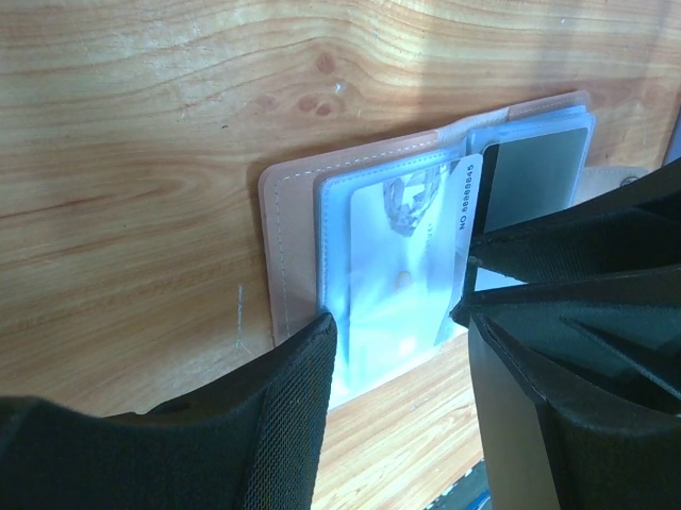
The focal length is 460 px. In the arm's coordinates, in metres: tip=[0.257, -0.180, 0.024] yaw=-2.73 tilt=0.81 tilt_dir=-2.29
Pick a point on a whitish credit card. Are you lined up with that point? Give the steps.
Whitish credit card: at (410, 243)
Where the gripper would land if it went straight down: (373, 298)
Error right in the image ≈ 0.015 m
Error up in the image ≈ 0.017 m
Image right, in the arm's axes = (cos(yaw), sin(yaw)) = (cos(-2.73), sin(-2.73)) = (-0.916, -0.400)
Image up, in the arm's axes = (-sin(yaw), cos(yaw)) = (0.400, -0.916)
Move = error right · image right + error up · image up = 0.015 · (-0.916, -0.400) + 0.017 · (0.400, -0.916) = (-0.007, -0.022) m
Target = tip + move = (0.257, -0.180) + (-0.007, -0.022) = (0.250, -0.202) m
Length of the move = √((-0.007)² + (-0.022)²) = 0.023 m
Lined up (within 0.02 m)? 0.023 ≥ 0.02, so no
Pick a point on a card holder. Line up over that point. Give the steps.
Card holder: at (287, 243)
Where the gripper would land if it went straight down: (373, 298)
Error right in the image ≈ -0.027 m
Error up in the image ≈ 0.031 m
Image right, in the arm's axes = (cos(yaw), sin(yaw)) = (cos(-2.73), sin(-2.73)) = (-0.916, -0.400)
Image up, in the arm's axes = (-sin(yaw), cos(yaw)) = (0.400, -0.916)
Move = error right · image right + error up · image up = -0.027 · (-0.916, -0.400) + 0.031 · (0.400, -0.916) = (0.037, -0.018) m
Target = tip + move = (0.257, -0.180) + (0.037, -0.018) = (0.294, -0.198) m
Length of the move = √(0.037² + (-0.018)²) = 0.041 m
Lined up to begin with (within 0.02 m)? 0.041 ≥ 0.02, so no
